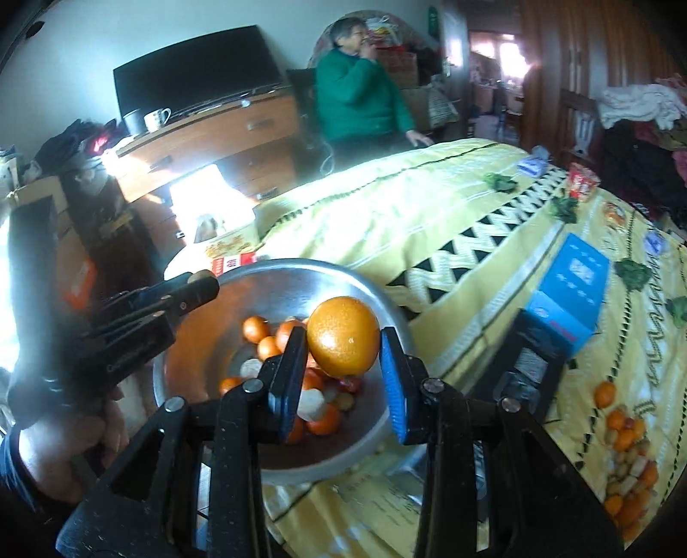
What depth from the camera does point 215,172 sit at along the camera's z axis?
23.37 inches

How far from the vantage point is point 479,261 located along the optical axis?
440mm

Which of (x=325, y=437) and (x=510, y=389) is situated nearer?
(x=510, y=389)

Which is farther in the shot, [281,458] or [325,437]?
[325,437]

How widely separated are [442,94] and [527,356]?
2.035 m

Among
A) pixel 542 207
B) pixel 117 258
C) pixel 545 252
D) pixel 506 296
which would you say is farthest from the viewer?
pixel 117 258

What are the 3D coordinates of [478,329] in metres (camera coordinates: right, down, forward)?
(0.199, 0.079, 0.332)

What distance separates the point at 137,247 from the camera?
93.0cm

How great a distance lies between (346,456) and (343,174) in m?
0.710

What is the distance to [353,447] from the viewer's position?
187mm

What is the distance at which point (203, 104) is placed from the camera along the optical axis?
0.909 meters

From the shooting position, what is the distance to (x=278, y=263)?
35.9cm

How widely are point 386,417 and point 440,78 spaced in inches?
89.49

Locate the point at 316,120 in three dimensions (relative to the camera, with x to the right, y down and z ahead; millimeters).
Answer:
(-124, -839, 1273)

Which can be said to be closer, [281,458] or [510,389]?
[510,389]

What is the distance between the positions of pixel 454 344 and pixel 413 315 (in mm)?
74

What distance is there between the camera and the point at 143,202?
0.852 m

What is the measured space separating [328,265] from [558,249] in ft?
1.699

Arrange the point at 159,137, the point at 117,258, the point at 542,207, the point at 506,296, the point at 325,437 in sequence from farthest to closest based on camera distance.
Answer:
the point at 117,258
the point at 159,137
the point at 542,207
the point at 506,296
the point at 325,437

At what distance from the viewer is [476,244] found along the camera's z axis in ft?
1.553

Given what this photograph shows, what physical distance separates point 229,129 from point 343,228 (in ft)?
2.308

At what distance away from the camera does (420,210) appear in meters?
0.573

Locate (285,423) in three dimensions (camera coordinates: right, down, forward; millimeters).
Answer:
(-16, 45, 69)
